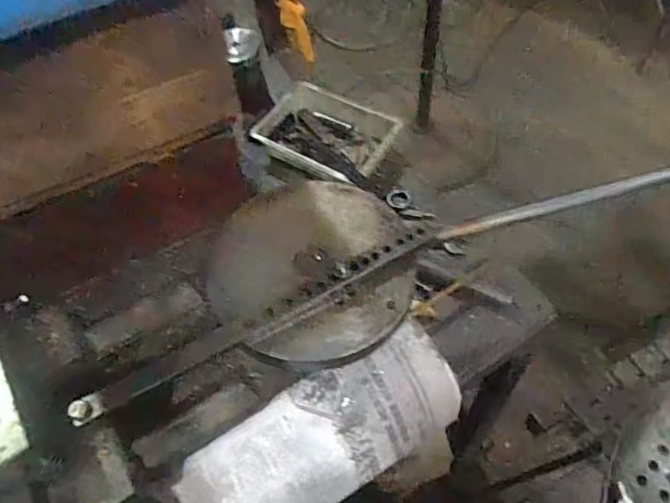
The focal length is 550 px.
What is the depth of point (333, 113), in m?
0.738
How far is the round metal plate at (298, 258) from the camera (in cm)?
50.7
